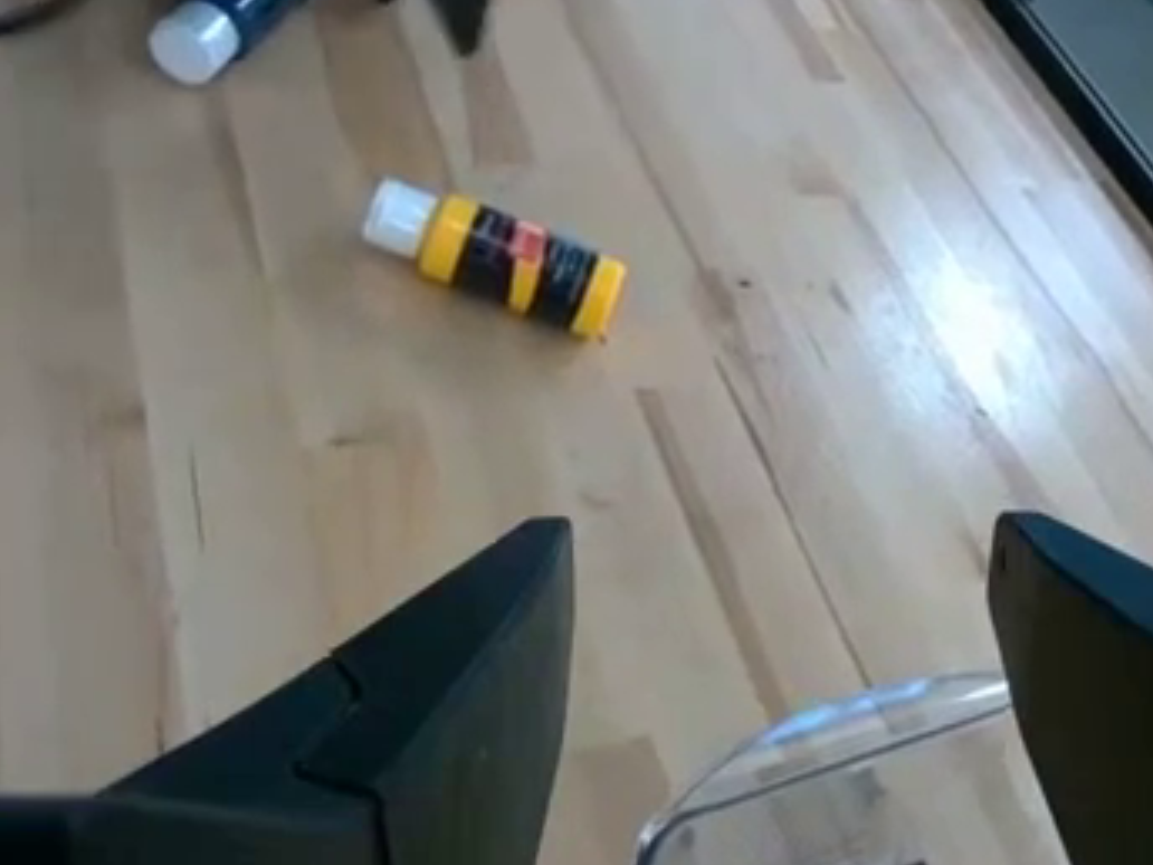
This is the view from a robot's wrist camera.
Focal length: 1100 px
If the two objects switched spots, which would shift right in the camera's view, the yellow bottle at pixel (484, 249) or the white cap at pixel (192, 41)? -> the white cap
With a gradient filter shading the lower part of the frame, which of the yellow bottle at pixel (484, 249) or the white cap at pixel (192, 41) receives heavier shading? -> the yellow bottle
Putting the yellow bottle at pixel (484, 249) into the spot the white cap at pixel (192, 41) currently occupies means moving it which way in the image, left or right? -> left
